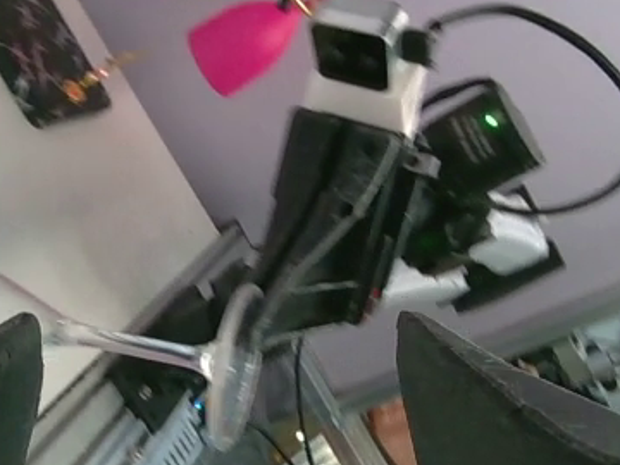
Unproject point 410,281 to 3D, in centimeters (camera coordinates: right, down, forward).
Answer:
(8.9, 4.4, 61.7)

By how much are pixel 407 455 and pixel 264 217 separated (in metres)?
0.423

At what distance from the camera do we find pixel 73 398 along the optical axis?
0.495 meters

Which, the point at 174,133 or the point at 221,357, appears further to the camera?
the point at 174,133

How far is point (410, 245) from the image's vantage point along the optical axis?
0.463 m

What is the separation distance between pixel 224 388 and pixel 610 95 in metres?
0.667

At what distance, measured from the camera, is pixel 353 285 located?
34.8 centimetres

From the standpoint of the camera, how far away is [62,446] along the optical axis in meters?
0.462

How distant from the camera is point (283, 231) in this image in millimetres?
321

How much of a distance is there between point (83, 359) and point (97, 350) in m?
0.019

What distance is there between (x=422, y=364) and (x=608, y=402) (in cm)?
111.0

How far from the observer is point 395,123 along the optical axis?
34.2cm

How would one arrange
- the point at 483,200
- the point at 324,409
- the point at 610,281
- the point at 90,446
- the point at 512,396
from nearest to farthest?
1. the point at 512,396
2. the point at 483,200
3. the point at 90,446
4. the point at 610,281
5. the point at 324,409

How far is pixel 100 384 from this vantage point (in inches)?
20.84

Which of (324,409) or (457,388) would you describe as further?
(324,409)

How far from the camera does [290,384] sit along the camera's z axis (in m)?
0.862

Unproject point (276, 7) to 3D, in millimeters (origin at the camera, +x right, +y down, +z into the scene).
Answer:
(-35, -229, 688)

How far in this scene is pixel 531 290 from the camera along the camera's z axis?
86.5 cm

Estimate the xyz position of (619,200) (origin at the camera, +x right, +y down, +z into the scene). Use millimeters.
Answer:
(352, -36, 816)

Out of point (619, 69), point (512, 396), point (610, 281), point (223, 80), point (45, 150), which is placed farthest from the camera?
point (610, 281)

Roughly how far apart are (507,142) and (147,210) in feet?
1.462

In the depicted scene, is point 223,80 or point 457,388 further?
point 223,80

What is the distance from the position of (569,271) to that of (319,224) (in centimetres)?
61.5
